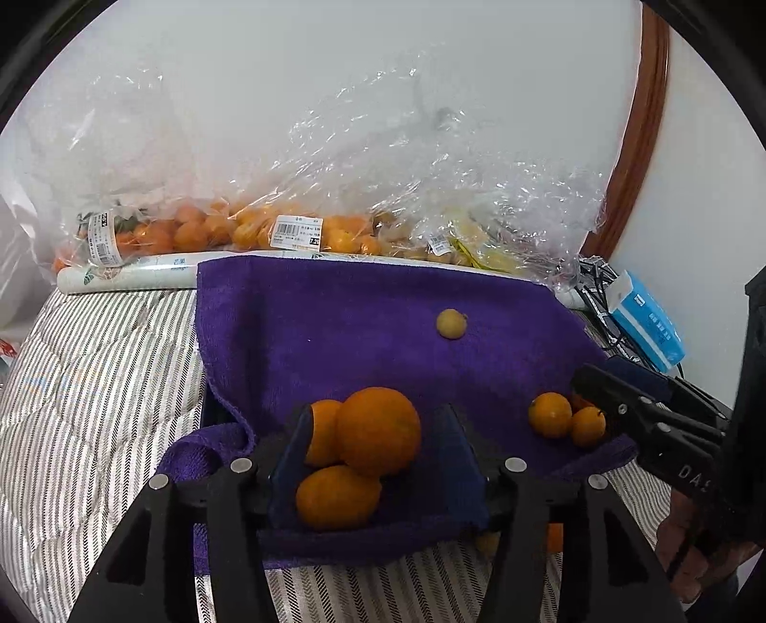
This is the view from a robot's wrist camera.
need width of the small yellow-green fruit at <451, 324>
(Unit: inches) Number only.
1.1
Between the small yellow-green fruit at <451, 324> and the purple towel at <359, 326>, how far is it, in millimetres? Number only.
78
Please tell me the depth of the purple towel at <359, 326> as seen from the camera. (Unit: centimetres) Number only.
23.5
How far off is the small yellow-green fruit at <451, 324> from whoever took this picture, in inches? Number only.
9.7
